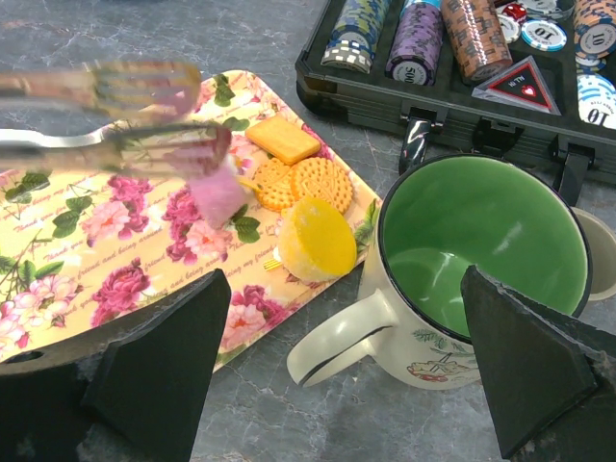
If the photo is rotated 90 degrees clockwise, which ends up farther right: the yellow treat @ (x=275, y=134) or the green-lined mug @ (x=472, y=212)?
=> The yellow treat
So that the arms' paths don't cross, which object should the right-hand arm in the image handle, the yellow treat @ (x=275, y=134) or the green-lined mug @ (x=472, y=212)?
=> The green-lined mug
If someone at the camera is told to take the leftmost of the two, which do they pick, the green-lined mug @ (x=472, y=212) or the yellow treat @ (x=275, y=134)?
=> The yellow treat
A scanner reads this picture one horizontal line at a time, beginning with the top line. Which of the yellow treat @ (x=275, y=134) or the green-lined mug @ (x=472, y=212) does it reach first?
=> The yellow treat
